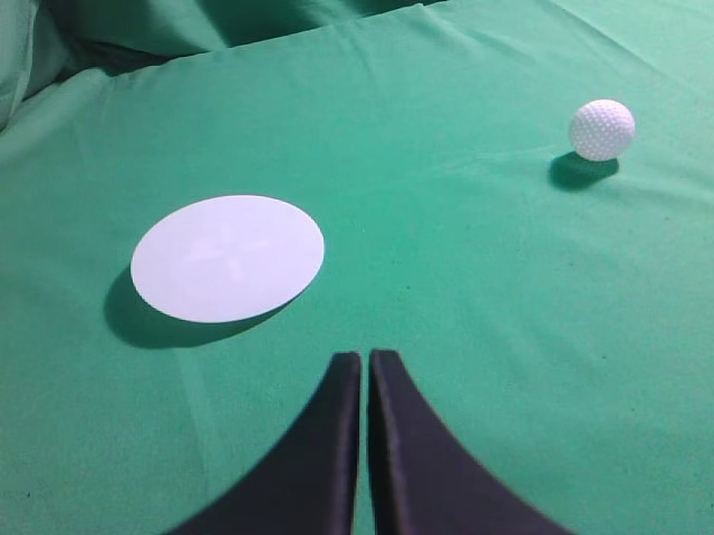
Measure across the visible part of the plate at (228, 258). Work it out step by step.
Real size ≈ 11.8 cm
Edge pixels: (132, 276), (323, 240)
Size in the image = sqrt((323 - 132)^2 + (276 - 240)^2) = 194 px
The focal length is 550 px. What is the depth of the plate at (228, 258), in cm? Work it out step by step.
Depth = focal length * real size / size in the image = 550 * 11.8 / 194 = 33.5 cm
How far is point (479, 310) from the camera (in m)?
0.293
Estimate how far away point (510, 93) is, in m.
0.473
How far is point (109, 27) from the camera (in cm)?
63.7
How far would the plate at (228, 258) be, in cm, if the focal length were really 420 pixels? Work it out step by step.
Depth = focal length * real size / size in the image = 420 * 11.8 / 194 = 25.5 cm
